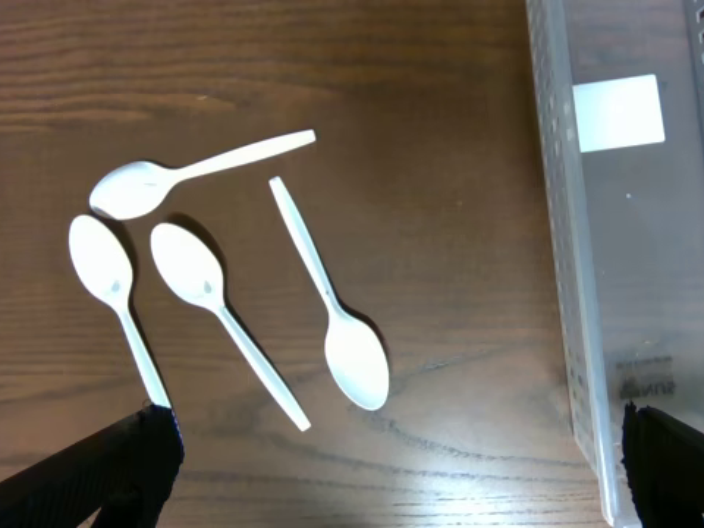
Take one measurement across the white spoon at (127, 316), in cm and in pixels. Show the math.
True size ≈ 14.2 cm
Endpoints: (77, 216), (169, 400)
Size in the image = √((169 - 77)² + (400 - 216)²) = 206 px
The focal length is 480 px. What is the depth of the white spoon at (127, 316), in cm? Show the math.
Depth = focal length × true size / size in the image = 480 × 14.2 / 206 = 33.1 cm
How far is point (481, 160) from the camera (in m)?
0.32
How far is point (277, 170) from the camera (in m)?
0.33
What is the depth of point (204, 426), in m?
0.33
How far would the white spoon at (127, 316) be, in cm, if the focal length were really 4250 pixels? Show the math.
Depth = focal length × true size / size in the image = 4250 × 14.2 / 206 = 293.0 cm
